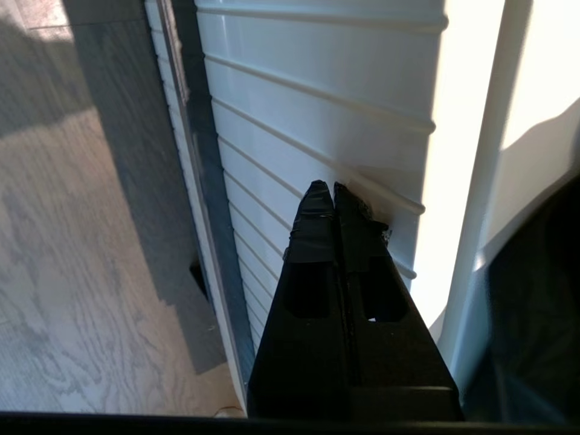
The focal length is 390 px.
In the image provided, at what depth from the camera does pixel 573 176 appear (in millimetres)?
129

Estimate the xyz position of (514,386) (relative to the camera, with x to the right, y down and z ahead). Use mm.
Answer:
(68, 51, 115)

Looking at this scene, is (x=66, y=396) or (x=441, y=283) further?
(x=66, y=396)

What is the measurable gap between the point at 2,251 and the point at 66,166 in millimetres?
122

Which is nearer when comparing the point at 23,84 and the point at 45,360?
the point at 23,84

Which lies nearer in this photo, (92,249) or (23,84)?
(23,84)

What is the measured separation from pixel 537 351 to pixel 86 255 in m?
0.504

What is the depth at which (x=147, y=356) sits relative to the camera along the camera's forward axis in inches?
23.85

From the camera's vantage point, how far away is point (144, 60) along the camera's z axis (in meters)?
0.434

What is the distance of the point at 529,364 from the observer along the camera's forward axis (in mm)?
112

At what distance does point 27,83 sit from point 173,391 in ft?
1.695

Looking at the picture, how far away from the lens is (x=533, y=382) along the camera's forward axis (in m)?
0.112

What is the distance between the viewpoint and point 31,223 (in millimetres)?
443

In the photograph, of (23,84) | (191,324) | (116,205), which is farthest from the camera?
(191,324)

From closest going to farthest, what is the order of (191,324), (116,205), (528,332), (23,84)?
1. (528,332)
2. (23,84)
3. (116,205)
4. (191,324)

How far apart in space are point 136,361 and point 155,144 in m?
0.341

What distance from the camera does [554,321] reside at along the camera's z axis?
111mm

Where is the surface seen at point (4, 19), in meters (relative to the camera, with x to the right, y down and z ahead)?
(-0.264, -0.184, 0.359)

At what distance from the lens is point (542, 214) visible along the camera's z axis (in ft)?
0.407

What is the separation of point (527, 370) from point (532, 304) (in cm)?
1.9

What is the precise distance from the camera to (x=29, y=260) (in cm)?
45.9

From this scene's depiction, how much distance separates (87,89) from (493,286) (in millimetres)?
437

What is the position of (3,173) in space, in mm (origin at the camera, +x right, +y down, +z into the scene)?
(-303, -46, 410)
